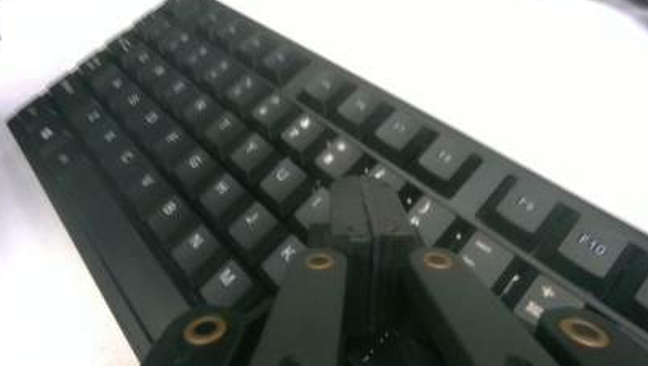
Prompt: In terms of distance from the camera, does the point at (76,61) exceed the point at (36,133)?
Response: yes

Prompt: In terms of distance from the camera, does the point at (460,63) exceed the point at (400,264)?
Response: yes

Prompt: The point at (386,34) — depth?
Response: About 7.2in from the camera.

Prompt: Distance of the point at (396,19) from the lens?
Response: It's about 7.4in away.

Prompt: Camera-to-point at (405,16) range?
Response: The camera is 7.4in from the point at (405,16).

